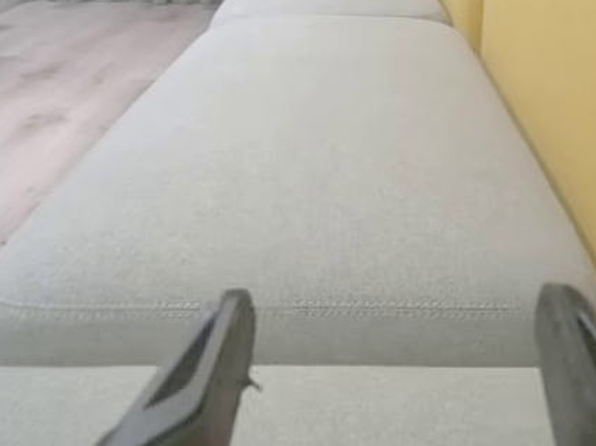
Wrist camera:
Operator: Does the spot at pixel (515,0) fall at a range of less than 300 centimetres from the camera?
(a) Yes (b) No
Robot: (a) Yes
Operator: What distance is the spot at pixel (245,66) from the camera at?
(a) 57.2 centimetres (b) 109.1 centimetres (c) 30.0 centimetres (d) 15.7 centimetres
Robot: (b) 109.1 centimetres
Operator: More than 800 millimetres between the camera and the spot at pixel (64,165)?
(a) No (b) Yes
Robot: (b) Yes
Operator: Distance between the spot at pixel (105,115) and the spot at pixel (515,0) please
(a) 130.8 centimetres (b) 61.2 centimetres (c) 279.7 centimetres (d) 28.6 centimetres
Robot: (a) 130.8 centimetres
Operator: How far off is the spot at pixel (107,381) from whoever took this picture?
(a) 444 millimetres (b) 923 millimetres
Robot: (a) 444 millimetres
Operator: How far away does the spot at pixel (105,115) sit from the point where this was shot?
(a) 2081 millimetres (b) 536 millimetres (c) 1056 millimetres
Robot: (a) 2081 millimetres
